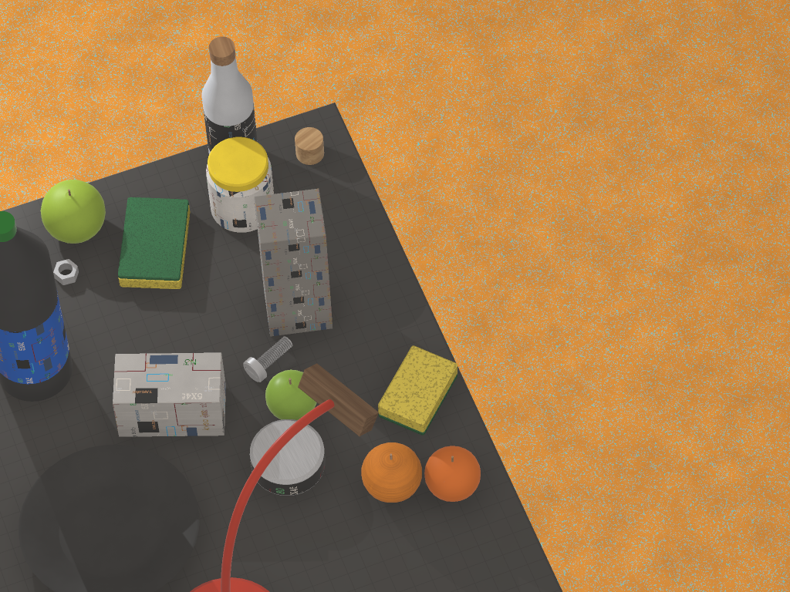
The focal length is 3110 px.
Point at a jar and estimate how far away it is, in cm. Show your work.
Location: (238, 182)
Endpoints: (235, 137), (245, 231)
Span in the image = √((245 − 235)² + (231 − 137)²) = 95 px
True span ≈ 11.7 cm
Depth = focal length × true span ÷ span in the image = 3110 × 11.7 ÷ 95 = 383.0 cm
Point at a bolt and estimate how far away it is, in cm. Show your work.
Location: (266, 360)
Endpoints: (249, 375), (287, 337)
Span in the image = √((287 − 249)² + (375 − 337)²) = 54 px
True span ≈ 6.4 cm
Depth = focal length × true span ÷ span in the image = 3110 × 6.4 ÷ 54 = 368.6 cm
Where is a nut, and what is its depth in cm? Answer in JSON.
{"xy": [65, 266], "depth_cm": 370.8}
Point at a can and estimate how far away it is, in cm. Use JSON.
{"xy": [291, 461], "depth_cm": 352.8}
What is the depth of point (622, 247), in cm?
452.5
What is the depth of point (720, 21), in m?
4.740
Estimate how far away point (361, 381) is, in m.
3.623
